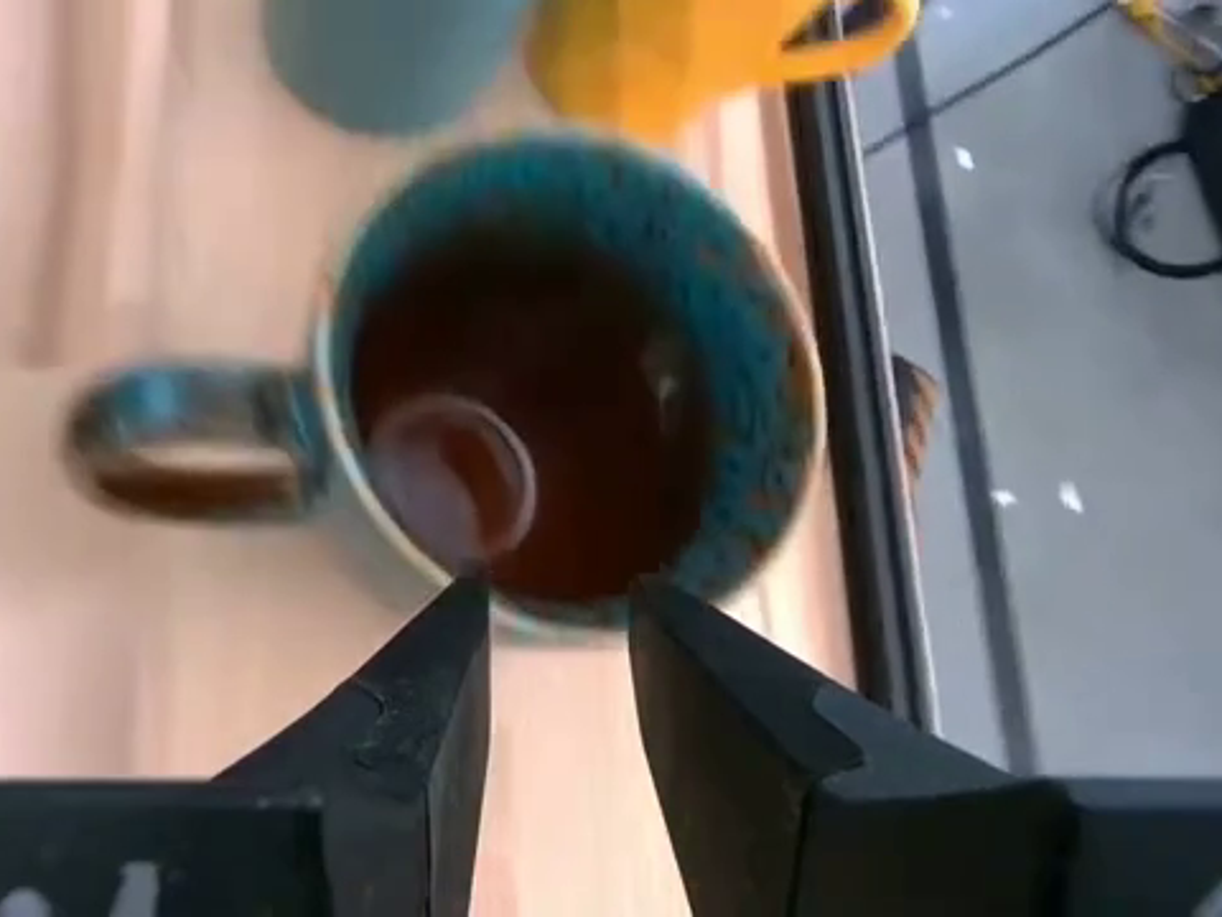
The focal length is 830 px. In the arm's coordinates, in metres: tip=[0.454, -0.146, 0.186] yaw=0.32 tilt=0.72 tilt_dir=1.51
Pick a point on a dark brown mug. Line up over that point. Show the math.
Dark brown mug: at (558, 383)
Spot straight below the gripper: (350, 673)
Error right in the image ≈ 0.035 m
Error up in the image ≈ 0.071 m
Image right, in the arm's axes = (cos(yaw), sin(yaw)) = (cos(0.32), sin(0.32)) = (0.949, 0.315)
Image up, in the arm's axes = (-sin(yaw), cos(yaw)) = (-0.315, 0.949)
Move = error right · image right + error up · image up = 0.035 · (0.949, 0.315) + 0.071 · (-0.315, 0.949) = (0.011, 0.078) m
New position = tip + move = (0.454, -0.146) + (0.011, 0.078) = (0.465, -0.068) m
Distance to move = √(0.011² + 0.078²) = 0.079 m
Lined up to begin with (within 0.02 m)? 0.079 ≥ 0.02, so no
